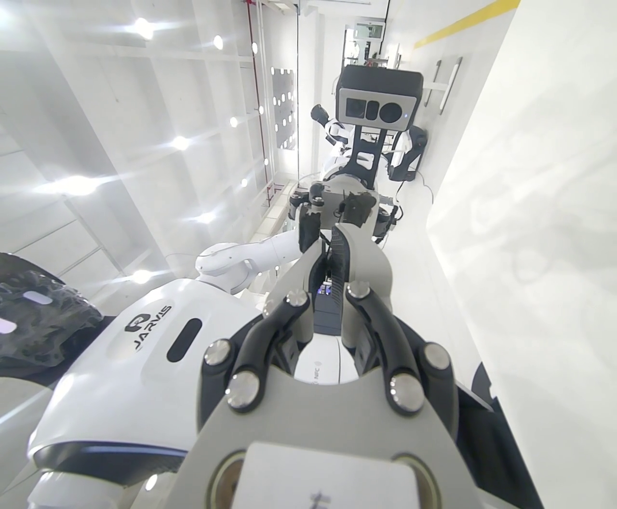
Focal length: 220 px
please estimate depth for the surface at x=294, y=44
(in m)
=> 6.717 m from the camera.
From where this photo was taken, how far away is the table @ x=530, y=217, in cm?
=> About 29.4 cm from the camera.
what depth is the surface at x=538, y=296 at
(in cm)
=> The camera is 26.6 cm from the surface at x=538, y=296.
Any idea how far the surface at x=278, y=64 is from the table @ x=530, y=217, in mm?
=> Looks like 8994 mm.
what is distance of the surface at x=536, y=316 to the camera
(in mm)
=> The surface at x=536, y=316 sits about 264 mm away.
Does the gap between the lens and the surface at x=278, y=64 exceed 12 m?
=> No
